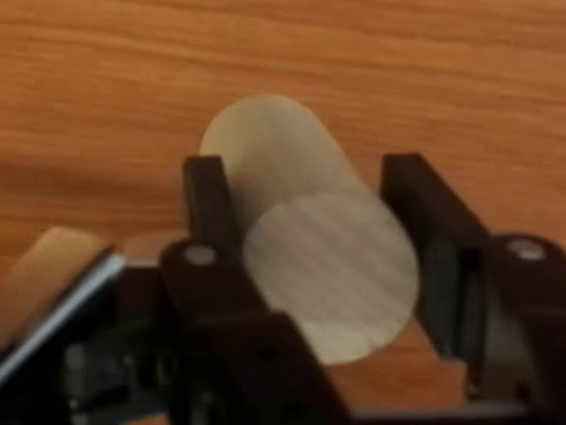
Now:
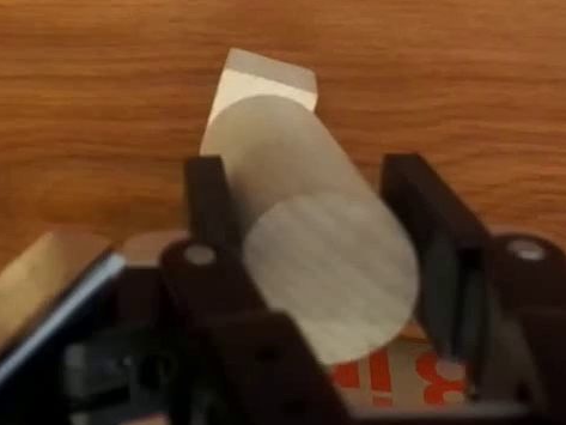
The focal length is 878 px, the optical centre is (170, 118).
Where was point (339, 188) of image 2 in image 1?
moved
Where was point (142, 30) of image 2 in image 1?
[147, 185]
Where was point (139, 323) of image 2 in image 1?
on the gripper
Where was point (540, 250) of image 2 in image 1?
on the gripper
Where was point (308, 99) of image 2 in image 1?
hidden
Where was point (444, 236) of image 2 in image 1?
on the gripper
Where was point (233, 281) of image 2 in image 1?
on the gripper
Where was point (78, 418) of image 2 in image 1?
on the gripper
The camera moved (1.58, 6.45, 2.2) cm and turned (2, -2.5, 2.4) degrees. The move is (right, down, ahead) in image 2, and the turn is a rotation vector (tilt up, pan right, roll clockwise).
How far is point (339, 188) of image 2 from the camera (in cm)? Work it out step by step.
Same point in image 1: it moved, so can't triangulate
Depth ≈ 15.6 cm
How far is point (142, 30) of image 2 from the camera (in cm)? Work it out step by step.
Same point in image 1: (147, 185)
Lens distortion: small
Corrected for the turn = (147, 185) rotated by (-2, 2.5, -2.4) degrees = (189, 216)
Parallax in y = 216 - 30 = 186 px
Pixels from centre = 216 - 118 = 98 px
Depth = (focal length × move down - pixels from centre × move ahead) / parallax = (878 × 6.45 - 98 × 2.2) / 186 = (5663.1 - 215.6) / 186 = 5447.5 / 186 = 29.3 cm
